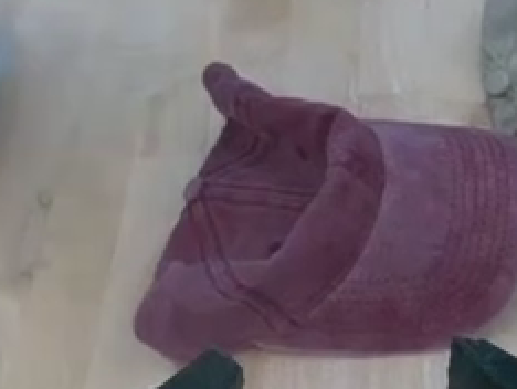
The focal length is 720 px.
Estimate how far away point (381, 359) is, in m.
0.36
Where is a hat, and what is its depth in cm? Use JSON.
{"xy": [347, 248], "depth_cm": 34.0}
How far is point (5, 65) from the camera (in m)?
0.52
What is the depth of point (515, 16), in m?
0.43
